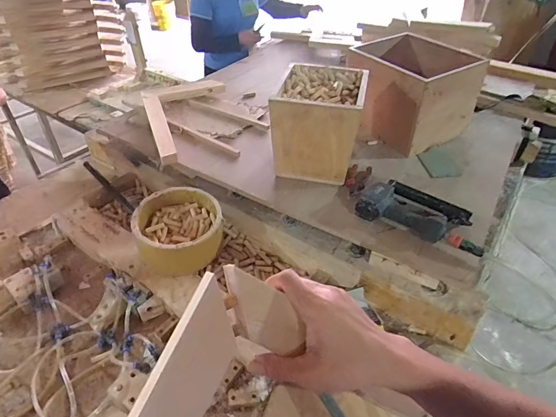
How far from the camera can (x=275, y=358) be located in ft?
1.191

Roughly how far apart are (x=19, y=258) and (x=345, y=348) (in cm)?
104.9

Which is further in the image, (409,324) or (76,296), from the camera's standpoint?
(76,296)

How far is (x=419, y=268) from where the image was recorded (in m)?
0.827

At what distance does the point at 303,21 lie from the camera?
2.217m

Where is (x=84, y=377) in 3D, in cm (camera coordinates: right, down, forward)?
(-40.4, 35.4, 78.2)

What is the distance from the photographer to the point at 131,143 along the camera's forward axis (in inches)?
48.07

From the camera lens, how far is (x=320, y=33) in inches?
84.59

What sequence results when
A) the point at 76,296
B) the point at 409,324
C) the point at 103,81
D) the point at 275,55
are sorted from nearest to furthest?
the point at 409,324 < the point at 76,296 < the point at 275,55 < the point at 103,81

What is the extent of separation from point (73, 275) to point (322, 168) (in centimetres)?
74.6

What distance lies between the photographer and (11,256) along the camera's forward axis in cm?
103.8

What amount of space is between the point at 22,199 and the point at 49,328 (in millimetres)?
569

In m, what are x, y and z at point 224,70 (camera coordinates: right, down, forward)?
(-0.284, -0.735, 1.990)

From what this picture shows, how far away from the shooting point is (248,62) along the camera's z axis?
6.454 ft

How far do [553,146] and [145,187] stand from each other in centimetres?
242.9

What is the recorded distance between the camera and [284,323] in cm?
37.6

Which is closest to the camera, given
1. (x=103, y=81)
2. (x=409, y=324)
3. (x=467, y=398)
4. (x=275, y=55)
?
(x=467, y=398)

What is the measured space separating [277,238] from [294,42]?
4.426 ft

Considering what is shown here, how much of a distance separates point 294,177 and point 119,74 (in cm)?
164.3

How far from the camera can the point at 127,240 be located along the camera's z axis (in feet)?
3.353

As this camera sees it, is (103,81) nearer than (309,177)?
No

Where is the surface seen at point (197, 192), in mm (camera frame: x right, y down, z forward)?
(-219, -44, 1016)

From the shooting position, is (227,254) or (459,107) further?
(459,107)
